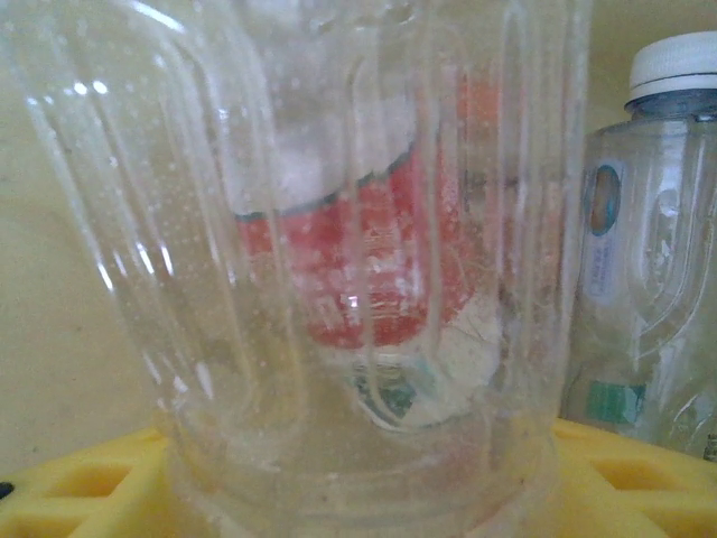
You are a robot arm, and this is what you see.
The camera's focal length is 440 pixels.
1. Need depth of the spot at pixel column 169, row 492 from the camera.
6.7 centimeters.
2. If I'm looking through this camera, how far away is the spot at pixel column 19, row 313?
10.9 centimeters.
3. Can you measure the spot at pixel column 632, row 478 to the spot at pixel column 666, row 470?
0.7 centimeters.
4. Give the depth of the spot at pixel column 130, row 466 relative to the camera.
7.0 centimeters.
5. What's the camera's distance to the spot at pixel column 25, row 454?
11.0 centimeters.
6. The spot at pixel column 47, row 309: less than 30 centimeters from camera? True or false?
True.
